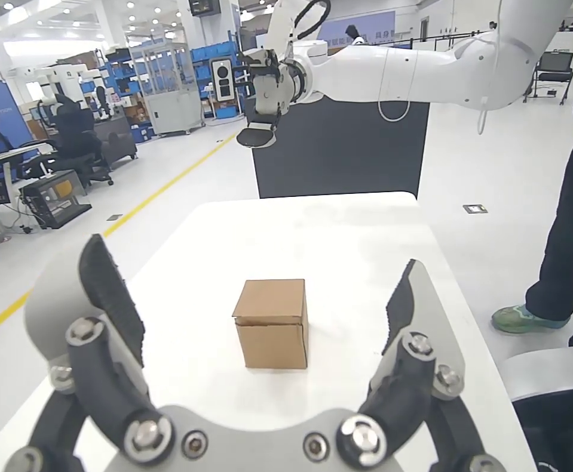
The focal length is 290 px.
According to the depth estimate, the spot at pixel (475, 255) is 160 cm from the camera.
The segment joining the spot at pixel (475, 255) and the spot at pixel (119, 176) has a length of 414 cm.
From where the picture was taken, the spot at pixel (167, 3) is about 649 cm away.
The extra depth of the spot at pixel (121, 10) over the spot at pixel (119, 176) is 240 cm.
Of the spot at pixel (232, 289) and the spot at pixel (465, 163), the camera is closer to the spot at pixel (232, 289).
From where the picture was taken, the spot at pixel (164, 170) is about 377 cm away.
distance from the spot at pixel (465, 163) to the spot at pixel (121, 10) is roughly 799 cm
